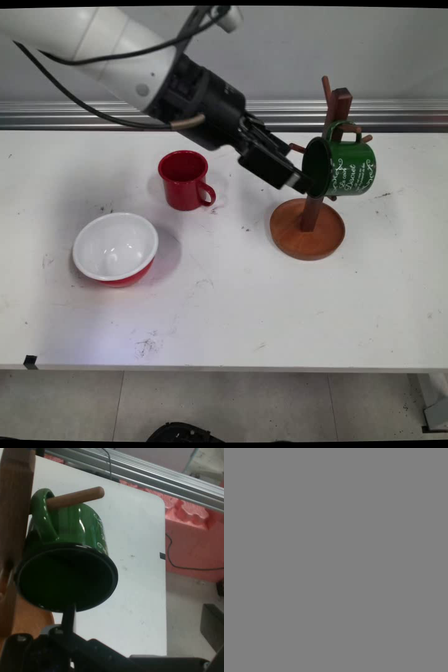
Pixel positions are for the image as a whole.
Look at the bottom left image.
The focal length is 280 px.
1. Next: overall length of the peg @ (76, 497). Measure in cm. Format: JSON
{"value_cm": 4.5}
